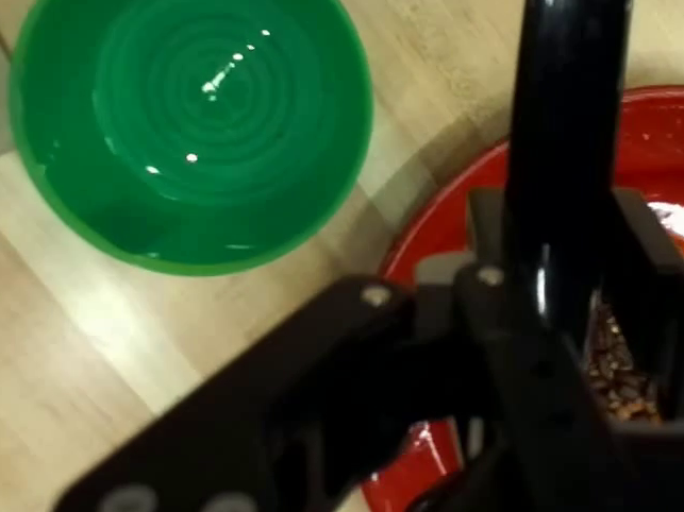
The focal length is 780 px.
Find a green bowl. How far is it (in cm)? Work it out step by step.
Position in the image: (59, 51)
Opposite edges: (9, 99), (372, 99)
Apparent span = 372 - 9 = 363 px
True span ~ 11.9 cm
Depth = focal length * true span / apparent span = 780 * 11.9 / 363 = 25.6 cm
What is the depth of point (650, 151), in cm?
31.6
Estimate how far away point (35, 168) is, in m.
0.262
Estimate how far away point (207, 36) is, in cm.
29.5
